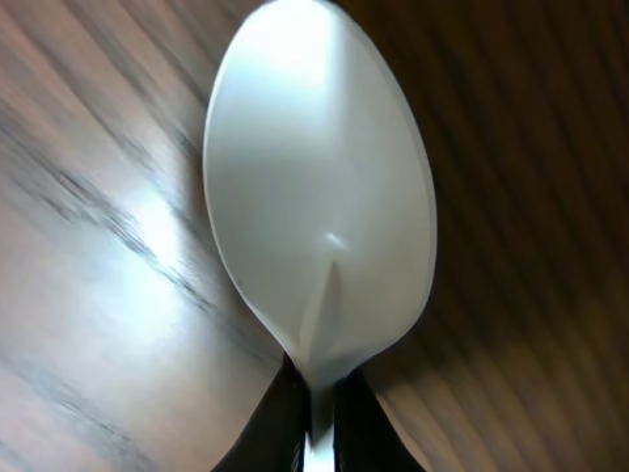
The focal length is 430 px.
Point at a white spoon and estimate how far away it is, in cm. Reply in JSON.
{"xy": [319, 197], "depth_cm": 7.4}
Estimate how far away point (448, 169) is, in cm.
7.6
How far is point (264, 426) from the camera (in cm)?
6.5
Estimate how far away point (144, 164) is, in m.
0.07
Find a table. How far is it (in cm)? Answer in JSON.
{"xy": [24, 262], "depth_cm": 8.1}
